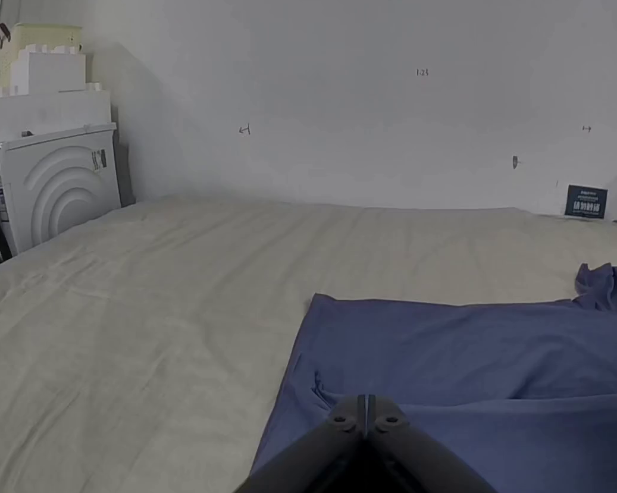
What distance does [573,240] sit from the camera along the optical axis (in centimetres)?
69.5

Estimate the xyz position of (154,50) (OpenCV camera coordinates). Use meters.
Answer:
(-0.696, -0.833, 1.223)

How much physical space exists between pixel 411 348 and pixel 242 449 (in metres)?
0.229

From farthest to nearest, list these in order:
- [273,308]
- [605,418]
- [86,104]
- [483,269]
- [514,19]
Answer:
[86,104] > [514,19] > [483,269] > [273,308] > [605,418]

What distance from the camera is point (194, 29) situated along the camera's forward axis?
1.146 metres

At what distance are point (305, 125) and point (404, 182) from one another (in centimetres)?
40.9

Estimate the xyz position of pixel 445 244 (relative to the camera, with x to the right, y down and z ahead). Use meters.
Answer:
(0.310, -0.006, 0.722)

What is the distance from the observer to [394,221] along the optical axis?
2.989 ft

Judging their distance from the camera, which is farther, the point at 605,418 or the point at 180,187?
the point at 180,187

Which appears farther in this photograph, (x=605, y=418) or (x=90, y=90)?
(x=90, y=90)

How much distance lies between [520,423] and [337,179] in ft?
3.375

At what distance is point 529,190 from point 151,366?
3.923ft

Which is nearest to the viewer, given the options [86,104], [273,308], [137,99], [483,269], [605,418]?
[605,418]

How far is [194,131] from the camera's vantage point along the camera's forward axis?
1293 millimetres

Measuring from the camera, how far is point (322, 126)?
114.5 cm

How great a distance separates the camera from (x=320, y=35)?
103.4 centimetres

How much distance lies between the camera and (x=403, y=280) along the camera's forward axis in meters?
0.559

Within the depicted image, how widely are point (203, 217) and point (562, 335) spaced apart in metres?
0.964

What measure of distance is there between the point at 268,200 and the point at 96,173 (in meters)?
0.735

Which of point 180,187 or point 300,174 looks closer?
point 300,174

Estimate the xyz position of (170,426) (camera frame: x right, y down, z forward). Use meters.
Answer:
(-0.145, 0.177, 0.296)

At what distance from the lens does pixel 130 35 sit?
48.44 inches

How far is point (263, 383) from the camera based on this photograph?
353 mm
